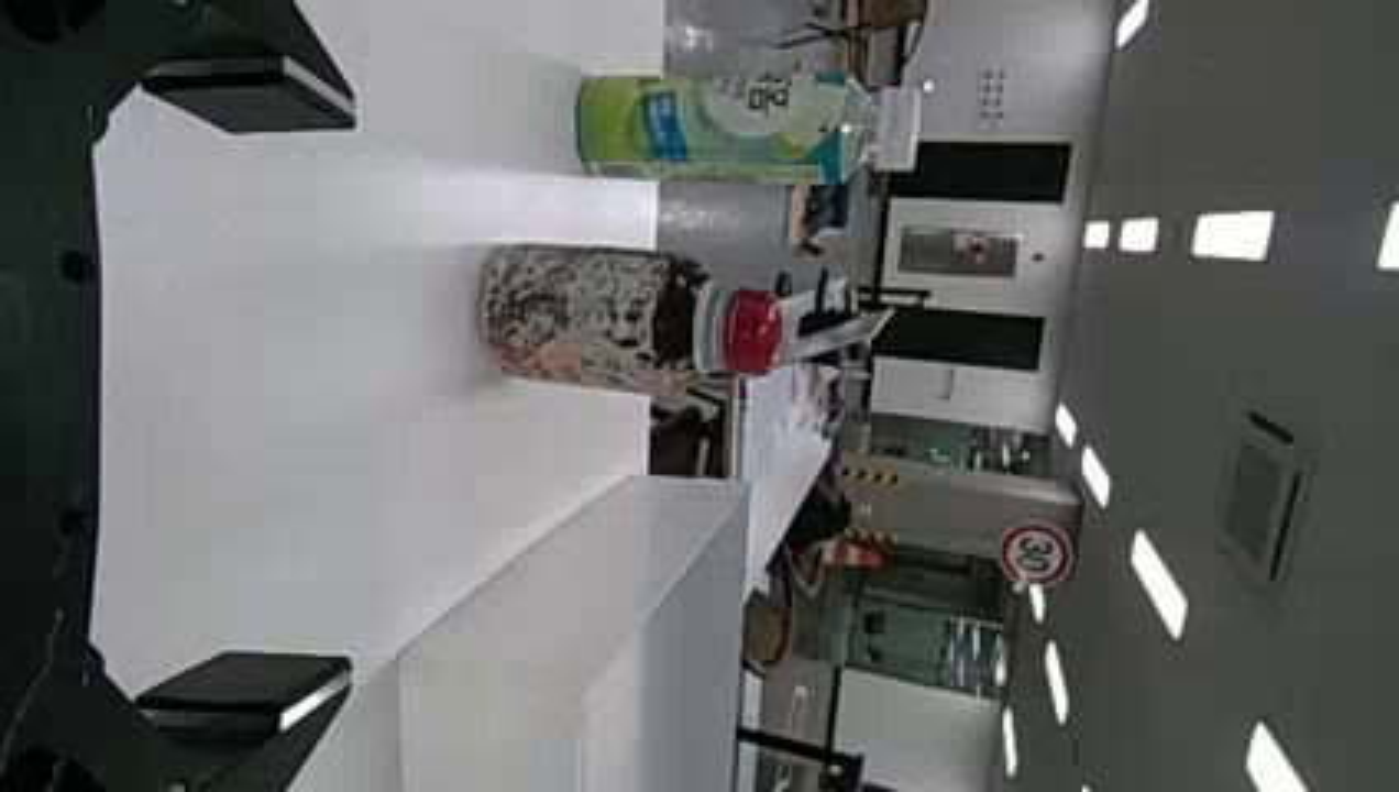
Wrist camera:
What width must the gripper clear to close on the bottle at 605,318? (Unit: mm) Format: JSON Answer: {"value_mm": 60}
